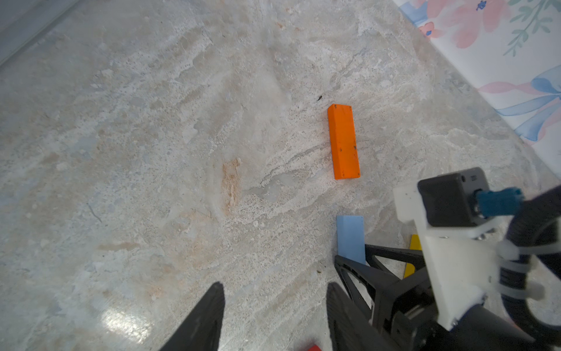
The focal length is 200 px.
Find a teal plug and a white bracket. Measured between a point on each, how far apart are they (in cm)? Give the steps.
Teal plug: pixel (501, 202), depth: about 10.9 cm
White bracket: pixel (446, 267), depth: about 12.9 cm
Offset across the image: about 4.5 cm
Depth offset = 12.9 - 10.9 = 2.0 cm
Straight-line distance = sqrt(offset across the image^2 + depth offset^2) = sqrt(4.5^2 + 2.0^2) = 4.9 cm
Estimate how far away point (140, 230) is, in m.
0.175
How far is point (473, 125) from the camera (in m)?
0.365
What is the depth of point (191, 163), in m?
0.196
